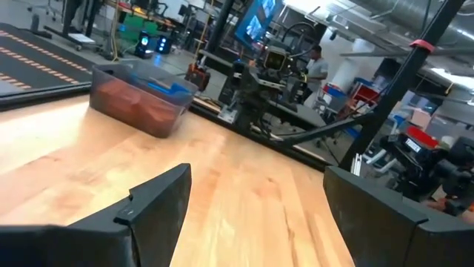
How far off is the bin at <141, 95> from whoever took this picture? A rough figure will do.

roughly 48 cm

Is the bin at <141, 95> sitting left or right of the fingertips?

left

